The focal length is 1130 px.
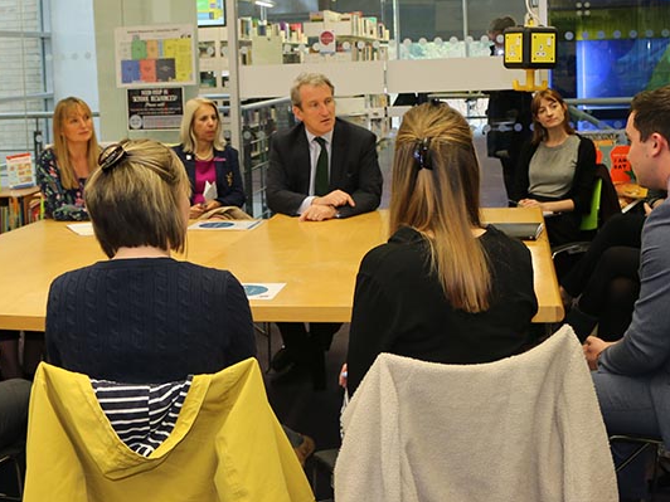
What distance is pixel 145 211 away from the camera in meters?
2.31

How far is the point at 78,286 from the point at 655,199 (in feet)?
12.4

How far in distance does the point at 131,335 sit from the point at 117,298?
80 millimetres

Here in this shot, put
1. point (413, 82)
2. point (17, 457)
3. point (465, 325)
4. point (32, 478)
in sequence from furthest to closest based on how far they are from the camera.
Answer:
point (413, 82) > point (17, 457) > point (465, 325) > point (32, 478)

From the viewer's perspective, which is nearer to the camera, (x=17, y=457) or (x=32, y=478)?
(x=32, y=478)

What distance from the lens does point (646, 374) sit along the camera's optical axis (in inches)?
114

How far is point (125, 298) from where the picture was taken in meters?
2.24

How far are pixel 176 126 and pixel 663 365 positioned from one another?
5257mm

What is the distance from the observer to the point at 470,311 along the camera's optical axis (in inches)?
95.8

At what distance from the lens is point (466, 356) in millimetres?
2456

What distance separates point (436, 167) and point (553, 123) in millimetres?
3529

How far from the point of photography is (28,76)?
820 cm

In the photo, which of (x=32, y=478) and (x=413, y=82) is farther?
(x=413, y=82)

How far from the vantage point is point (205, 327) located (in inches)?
88.9

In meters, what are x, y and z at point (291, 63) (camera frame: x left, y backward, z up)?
(0.28, -7.34, 1.22)

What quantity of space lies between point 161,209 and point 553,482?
943 millimetres

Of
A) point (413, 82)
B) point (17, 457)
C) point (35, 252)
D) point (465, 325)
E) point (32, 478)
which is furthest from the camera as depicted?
point (413, 82)

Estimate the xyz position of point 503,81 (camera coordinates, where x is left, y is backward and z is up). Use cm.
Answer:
(-105, -717, 106)

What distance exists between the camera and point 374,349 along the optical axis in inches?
97.3

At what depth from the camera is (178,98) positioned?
763cm

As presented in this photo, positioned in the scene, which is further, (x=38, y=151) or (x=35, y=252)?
(x=38, y=151)

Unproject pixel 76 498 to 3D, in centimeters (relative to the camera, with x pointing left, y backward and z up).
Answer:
(45, -194, -43)

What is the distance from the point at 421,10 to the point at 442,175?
4918mm
